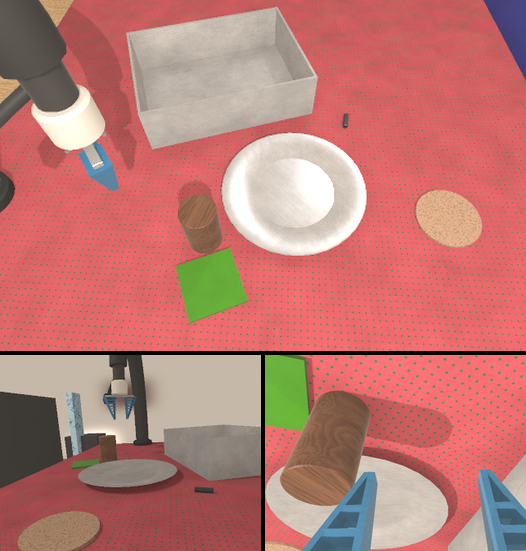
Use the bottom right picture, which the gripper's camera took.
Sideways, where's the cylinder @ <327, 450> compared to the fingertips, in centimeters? 6.9 left
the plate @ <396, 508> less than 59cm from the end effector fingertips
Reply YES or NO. YES
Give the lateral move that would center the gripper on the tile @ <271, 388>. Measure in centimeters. 13.2 left
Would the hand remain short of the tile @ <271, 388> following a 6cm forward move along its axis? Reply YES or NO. YES
